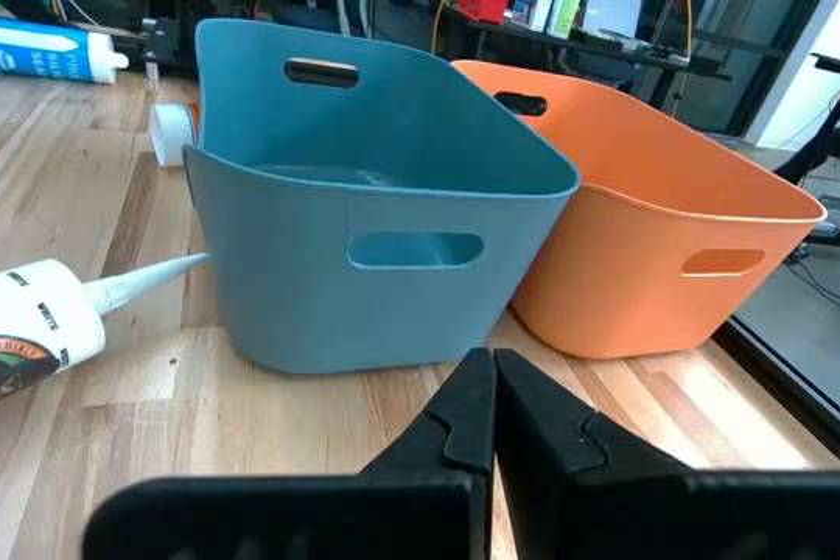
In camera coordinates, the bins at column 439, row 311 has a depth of 24.9 cm.
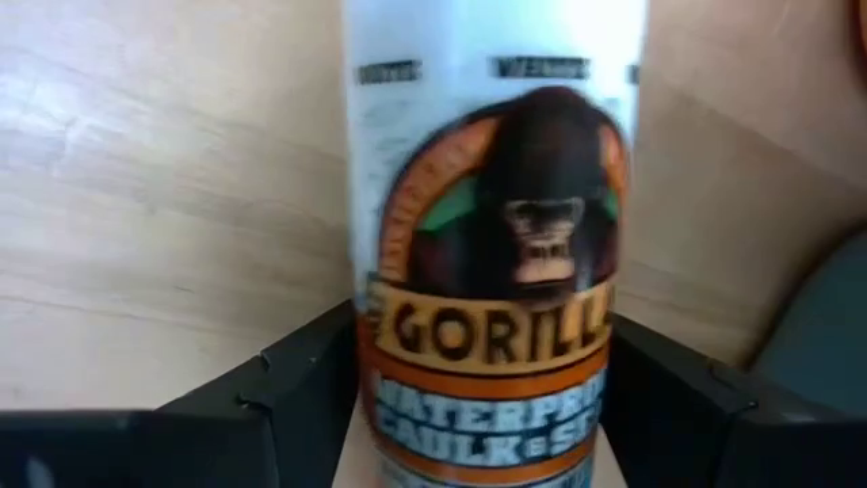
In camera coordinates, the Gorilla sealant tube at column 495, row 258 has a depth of 6.4 cm.
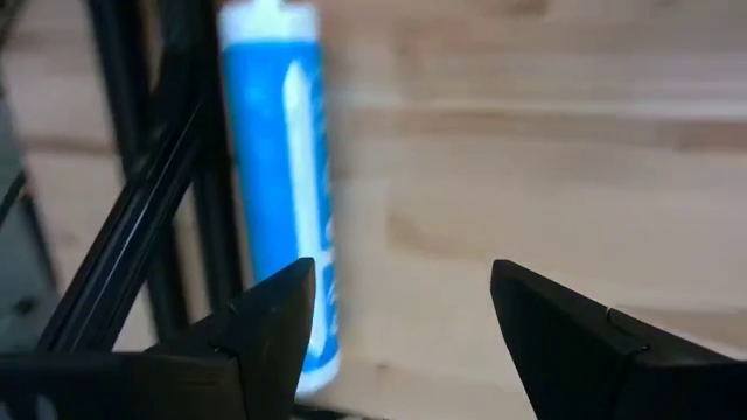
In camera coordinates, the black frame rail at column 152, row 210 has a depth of 19.5 cm.
